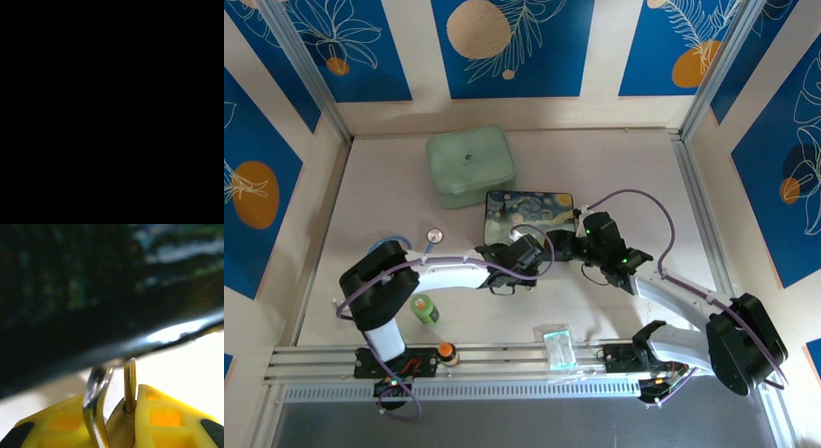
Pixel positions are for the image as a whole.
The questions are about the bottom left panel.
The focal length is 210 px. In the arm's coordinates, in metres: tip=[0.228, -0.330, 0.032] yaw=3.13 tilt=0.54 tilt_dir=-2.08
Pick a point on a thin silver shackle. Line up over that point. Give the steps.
Thin silver shackle: pixel (94, 398)
Where the gripper would land: (107, 388)
Offset right in the picture: about -0.012 m
Offset up in the picture: about 0.005 m (measured parallel to the ground, though from here the point appears below the landing spot)
Picture right, in the arm's axes = (cos(yaw), sin(yaw)) = (cos(3.13), sin(3.13)) = (-1.000, 0.012)
Picture up, in the arm's axes = (-sin(yaw), cos(yaw)) = (-0.012, -1.000)
Move = offset right * picture right + offset up * picture up = -0.012 * (-1.000, 0.012) + 0.005 * (-0.012, -1.000) = (0.012, -0.005) m
Goal = tip + move = (0.228, -0.330) + (0.012, -0.005) = (0.240, -0.335) m
Length of the move = sqrt(0.012^2 + (-0.005)^2) = 0.013 m
Lined up already (within 0.02 m)? 0.013 < 0.02, so yes
